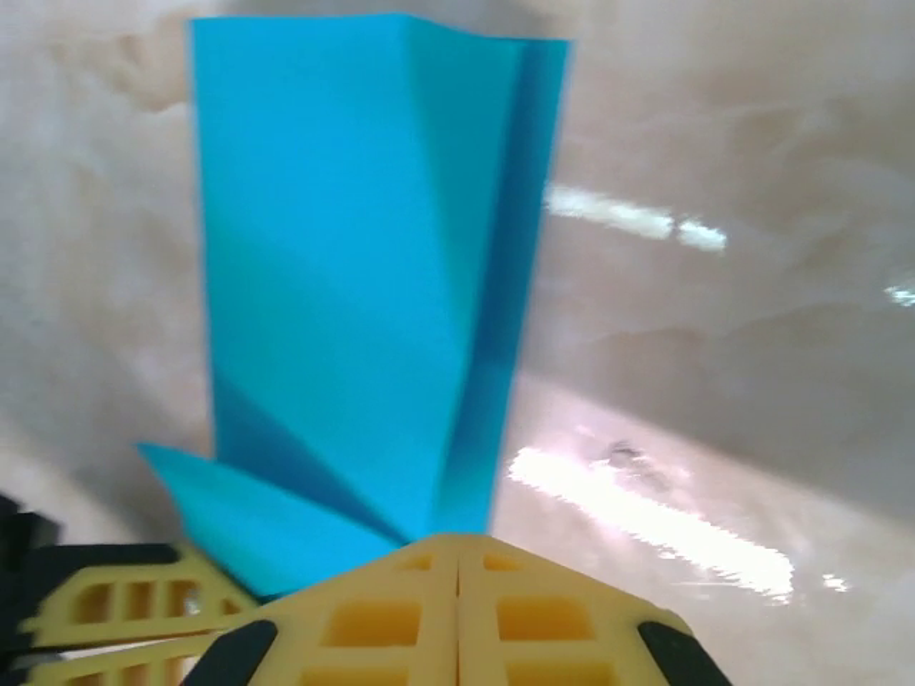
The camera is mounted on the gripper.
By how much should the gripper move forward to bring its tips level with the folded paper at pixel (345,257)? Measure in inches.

2.6

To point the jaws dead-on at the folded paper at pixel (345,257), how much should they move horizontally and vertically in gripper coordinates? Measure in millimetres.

28 to the left, then 33 up

